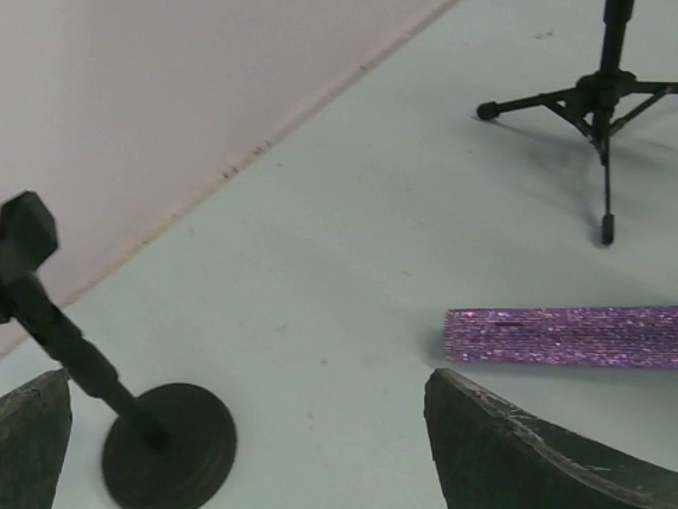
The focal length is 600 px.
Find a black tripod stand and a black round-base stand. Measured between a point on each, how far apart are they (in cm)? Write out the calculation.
Black tripod stand: at (583, 105), depth ≈ 47.7 cm
Black round-base stand: at (161, 481), depth ≈ 43.9 cm
Difference in the image plane ≈ 44.1 cm
Depth difference = 47.7 - 43.9 = 3.8 cm
Distance = √(difference in the image plane² + depth difference²) = √(44.1² + 3.8²) = 44.3 cm
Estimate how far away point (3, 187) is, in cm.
53.3
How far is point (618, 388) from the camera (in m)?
0.392
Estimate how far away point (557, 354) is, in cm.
39.3
